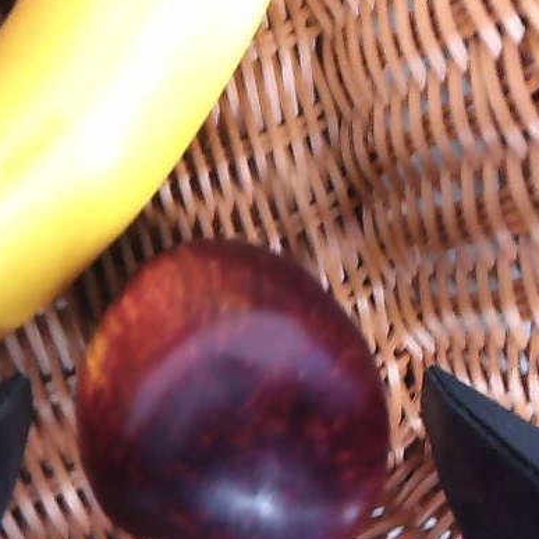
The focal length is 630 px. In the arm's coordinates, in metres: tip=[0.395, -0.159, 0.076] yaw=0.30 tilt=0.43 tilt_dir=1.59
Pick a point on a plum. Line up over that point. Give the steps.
Plum: at (236, 407)
Where the gripper would land: (234, 388)
Gap right in the image ~ -0.003 m
Gap up in the image ~ 0.002 m
Image right, in the arm's axes = (cos(yaw), sin(yaw)) = (cos(0.30), sin(0.30)) = (0.955, 0.296)
Image up, in the arm's axes = (-sin(yaw), cos(yaw)) = (-0.296, 0.955)
Move = gap right * image right + gap up * image up = -0.003 * (0.955, 0.296) + 0.002 * (-0.296, 0.955) = (-0.003, 0.001) m
Goal = tip + move = (0.395, -0.159) + (-0.003, 0.001) = (0.392, -0.158) m
Distance to move = sqrt((-0.003)**2 + 0.001**2) = 0.003 m
Already lined up (within 0.02 m)? 0.003 < 0.02, so yes
